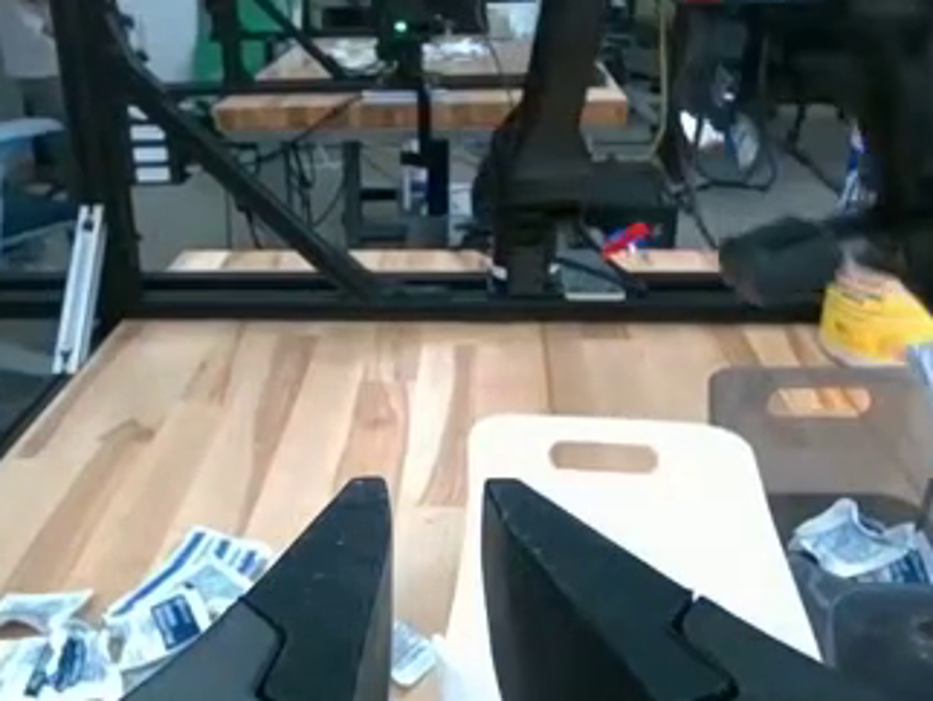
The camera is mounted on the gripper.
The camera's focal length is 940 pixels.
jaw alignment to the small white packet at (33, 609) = 191 millimetres to the left, then 241 millimetres down
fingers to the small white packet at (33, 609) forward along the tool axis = 328 millimetres
